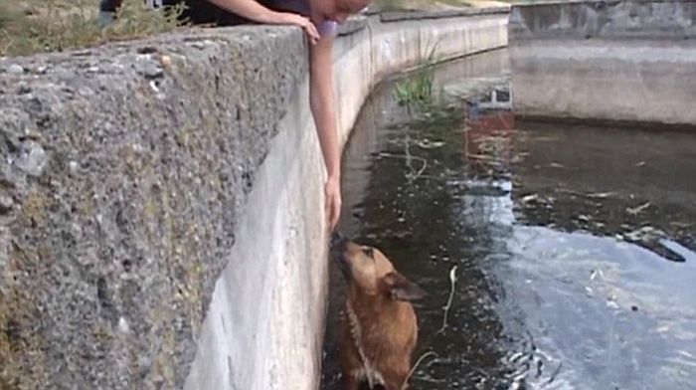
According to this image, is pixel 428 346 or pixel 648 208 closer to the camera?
pixel 428 346

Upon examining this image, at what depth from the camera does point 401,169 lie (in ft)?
37.9

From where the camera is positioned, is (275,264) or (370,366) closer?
(275,264)

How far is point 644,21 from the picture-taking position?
44.8ft

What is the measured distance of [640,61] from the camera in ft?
44.5

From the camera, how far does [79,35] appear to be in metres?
2.72

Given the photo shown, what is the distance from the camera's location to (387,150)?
12.9 meters

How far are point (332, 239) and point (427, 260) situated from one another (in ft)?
6.71

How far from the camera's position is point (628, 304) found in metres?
6.71

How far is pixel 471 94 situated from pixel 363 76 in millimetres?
2483

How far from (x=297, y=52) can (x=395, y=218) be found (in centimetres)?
524

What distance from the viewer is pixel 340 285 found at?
6.79m

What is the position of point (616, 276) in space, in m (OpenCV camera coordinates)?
(1.88, 0.57, 7.35)

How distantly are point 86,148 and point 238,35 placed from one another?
1.57 meters

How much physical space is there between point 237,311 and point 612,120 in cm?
1219

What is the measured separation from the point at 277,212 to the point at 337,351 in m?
2.21

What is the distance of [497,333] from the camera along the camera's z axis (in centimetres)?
629

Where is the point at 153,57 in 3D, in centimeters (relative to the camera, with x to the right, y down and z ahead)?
(-30, -21, 161)

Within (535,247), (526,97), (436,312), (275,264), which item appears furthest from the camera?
(526,97)

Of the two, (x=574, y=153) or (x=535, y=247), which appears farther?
(x=574, y=153)

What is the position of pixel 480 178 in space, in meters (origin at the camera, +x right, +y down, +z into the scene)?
(1.39, -0.17, 11.00)

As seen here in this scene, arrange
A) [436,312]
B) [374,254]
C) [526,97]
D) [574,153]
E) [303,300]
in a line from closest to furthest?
[303,300]
[374,254]
[436,312]
[574,153]
[526,97]

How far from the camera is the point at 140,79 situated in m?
1.41
